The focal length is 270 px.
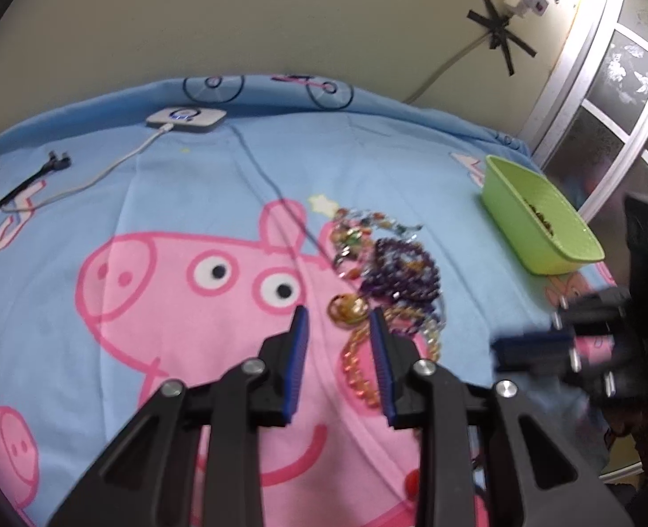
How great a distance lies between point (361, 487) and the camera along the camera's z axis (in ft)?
0.34

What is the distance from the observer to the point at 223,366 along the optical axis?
13.0 centimetres

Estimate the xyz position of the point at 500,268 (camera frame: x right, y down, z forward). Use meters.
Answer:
(0.171, 0.007, 0.227)

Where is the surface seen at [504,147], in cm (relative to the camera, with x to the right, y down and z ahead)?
(37.9, -24.3, 44.8)

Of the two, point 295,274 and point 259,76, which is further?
point 259,76

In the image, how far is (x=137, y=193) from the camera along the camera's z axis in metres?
0.19

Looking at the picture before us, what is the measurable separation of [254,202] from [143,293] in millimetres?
110

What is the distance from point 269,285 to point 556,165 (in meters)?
0.76

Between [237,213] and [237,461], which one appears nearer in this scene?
[237,461]

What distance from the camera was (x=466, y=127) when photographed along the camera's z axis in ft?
1.35

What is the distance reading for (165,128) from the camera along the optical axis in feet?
0.80

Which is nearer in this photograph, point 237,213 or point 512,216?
point 237,213

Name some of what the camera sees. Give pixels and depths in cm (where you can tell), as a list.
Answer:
- green tray [503, 202]: 25.3 cm
- black lead [54, 165]
- gold bead necklace [356, 366]
- cartoon bedsheet [179, 202]: 19.1 cm

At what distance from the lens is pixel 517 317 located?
0.19m

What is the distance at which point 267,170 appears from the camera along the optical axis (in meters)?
0.24

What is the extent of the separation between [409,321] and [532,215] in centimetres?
17.2

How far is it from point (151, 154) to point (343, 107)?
0.832 ft

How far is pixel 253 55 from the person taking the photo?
10.63 inches
